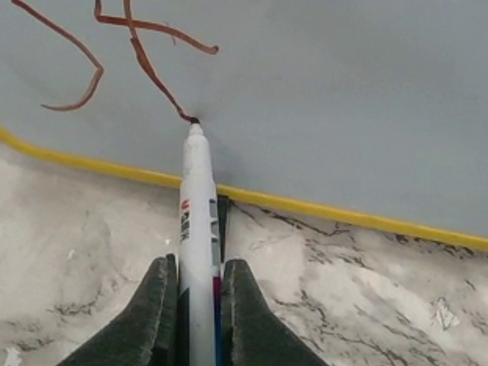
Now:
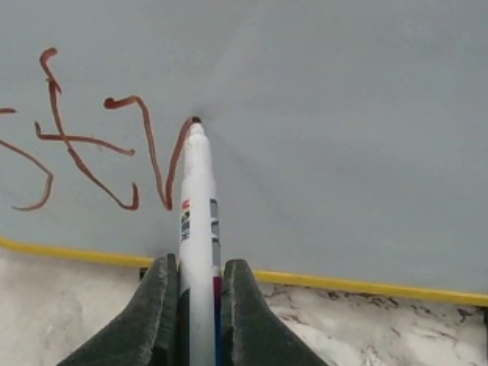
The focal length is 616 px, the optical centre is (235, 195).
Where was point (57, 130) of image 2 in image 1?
[122, 11]
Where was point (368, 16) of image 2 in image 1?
out of view
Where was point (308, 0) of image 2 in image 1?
out of view
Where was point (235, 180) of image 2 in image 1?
[337, 95]
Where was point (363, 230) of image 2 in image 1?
[473, 168]
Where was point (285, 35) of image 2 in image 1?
out of view
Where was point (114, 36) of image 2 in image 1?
out of view
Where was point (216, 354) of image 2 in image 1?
on the gripper
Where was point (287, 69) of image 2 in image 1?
out of view
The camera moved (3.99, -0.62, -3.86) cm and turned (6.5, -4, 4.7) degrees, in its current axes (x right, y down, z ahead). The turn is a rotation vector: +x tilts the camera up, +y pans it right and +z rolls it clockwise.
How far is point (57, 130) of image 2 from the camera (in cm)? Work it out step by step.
In image 1: (122, 11)
Lens distortion: small
Without the rotation = (122, 11) rotated by (-6.5, 4, -4.7) degrees = (157, 94)
Disparity in x = 157 − 57 = 100 px
Pixels from centre = 157 − 235 = -78 px
Depth = (focal length × move right − pixels from centre × move ahead) ÷ disparity = (616 × 3.99 − (-78) × (-3.86)) ÷ 100 = (2457.84 − 301.08) ÷ 100 = 2156.76 ÷ 100 = 21.6 cm
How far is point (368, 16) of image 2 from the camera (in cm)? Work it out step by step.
In image 1: out of view, so can't triangulate
Depth by eye ≈ 15.7 cm
